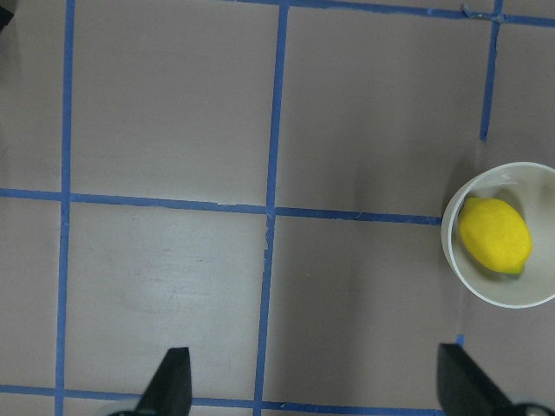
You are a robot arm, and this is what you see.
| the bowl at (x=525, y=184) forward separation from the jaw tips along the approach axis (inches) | 11.9 |
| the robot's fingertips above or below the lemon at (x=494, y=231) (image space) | below |
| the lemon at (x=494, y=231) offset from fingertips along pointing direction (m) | 0.268 |
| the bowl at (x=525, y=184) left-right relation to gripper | right |
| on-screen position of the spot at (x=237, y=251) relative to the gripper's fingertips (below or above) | above |
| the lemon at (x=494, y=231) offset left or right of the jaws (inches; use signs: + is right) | 8.4 |
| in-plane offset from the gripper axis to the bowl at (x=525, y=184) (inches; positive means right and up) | 10.3, 2.1 |
